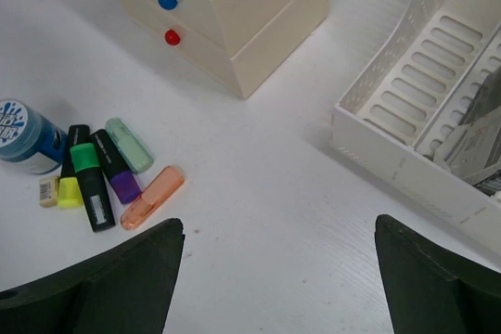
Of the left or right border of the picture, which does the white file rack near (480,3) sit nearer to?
Right
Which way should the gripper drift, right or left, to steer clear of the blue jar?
Right
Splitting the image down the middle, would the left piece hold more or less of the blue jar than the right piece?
More
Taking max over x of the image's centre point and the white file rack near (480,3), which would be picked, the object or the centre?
The object
